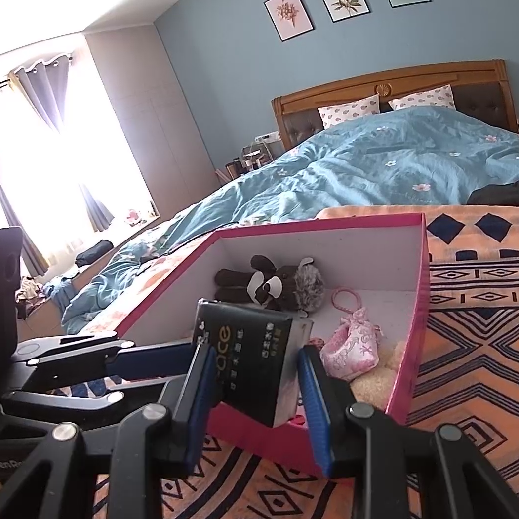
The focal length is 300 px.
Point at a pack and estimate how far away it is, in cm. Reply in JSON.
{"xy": [255, 358], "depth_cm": 12.0}
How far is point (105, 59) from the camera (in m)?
1.927
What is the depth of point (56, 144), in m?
1.983
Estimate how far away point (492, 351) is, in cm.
21.8
